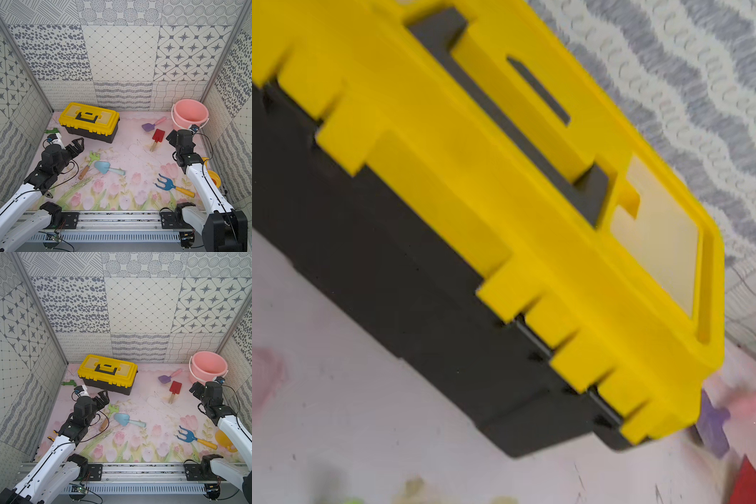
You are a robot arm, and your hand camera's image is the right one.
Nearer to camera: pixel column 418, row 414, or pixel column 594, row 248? pixel column 594, row 248
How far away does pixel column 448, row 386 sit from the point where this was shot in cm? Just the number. 33.6
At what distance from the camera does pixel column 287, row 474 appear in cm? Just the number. 25.9
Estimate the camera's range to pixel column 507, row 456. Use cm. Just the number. 35.4
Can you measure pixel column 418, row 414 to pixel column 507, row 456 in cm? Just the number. 7.8
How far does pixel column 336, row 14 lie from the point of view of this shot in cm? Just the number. 21.2
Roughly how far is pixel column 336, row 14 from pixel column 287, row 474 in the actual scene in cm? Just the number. 22.1
